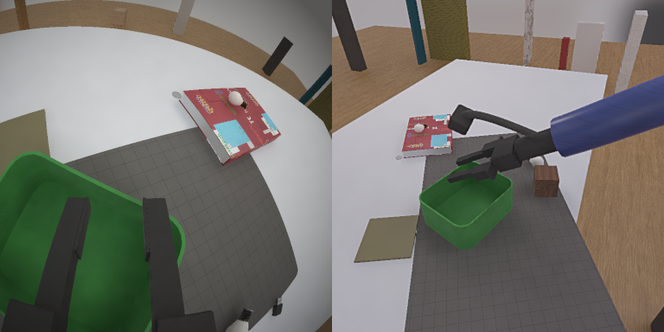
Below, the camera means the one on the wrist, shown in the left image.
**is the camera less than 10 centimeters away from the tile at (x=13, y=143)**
no

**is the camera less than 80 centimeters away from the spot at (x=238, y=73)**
yes

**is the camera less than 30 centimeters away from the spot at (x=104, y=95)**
yes

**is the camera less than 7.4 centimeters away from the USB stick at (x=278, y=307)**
no

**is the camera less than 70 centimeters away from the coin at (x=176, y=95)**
yes

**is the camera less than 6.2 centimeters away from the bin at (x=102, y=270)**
no

